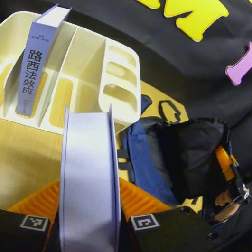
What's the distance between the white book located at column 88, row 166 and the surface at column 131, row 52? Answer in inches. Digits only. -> 14.0
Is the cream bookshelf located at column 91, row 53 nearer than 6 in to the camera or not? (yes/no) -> No
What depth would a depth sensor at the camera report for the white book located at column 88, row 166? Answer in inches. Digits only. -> 4.3
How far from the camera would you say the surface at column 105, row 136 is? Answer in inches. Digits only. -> 5.0
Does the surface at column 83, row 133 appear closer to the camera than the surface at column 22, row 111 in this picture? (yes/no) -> Yes
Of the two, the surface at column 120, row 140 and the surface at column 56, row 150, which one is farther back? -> surface at column 120, row 140
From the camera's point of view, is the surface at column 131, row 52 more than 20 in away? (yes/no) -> No
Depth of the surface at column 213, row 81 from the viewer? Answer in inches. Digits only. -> 26.0
